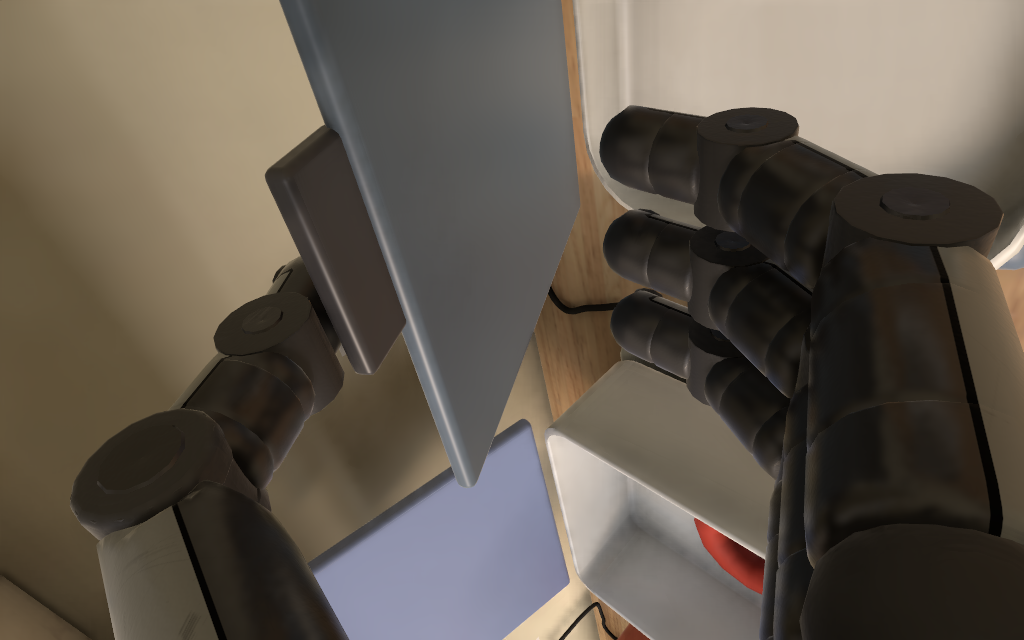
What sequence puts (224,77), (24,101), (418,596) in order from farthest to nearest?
(418,596) > (224,77) > (24,101)

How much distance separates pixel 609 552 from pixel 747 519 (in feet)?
0.802

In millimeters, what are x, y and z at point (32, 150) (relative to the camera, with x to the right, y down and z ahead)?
(-231, -82, 279)

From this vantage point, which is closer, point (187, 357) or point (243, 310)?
point (243, 310)

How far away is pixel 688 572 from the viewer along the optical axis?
0.501m

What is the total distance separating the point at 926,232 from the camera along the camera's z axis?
0.217ft

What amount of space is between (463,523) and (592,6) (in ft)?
1.031

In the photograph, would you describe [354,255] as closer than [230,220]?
Yes

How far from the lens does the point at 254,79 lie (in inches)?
13.29

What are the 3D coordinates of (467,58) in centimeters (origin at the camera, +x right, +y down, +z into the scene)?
(-1.2, -7.1, 15.8)

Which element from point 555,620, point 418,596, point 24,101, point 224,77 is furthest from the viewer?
point 555,620

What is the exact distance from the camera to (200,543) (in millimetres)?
74

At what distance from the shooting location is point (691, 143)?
10.1 centimetres

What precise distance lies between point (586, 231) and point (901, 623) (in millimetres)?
431

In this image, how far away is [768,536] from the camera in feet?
0.319

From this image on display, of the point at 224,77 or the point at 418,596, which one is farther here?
the point at 418,596

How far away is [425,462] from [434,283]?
0.436m

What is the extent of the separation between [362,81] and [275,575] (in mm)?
87

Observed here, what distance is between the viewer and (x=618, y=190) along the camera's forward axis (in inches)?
11.70

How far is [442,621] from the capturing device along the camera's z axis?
42.5 cm

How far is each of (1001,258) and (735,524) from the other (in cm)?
17.7

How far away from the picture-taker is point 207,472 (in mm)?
87

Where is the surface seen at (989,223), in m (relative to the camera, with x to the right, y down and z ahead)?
(0.054, -0.011, 0.065)
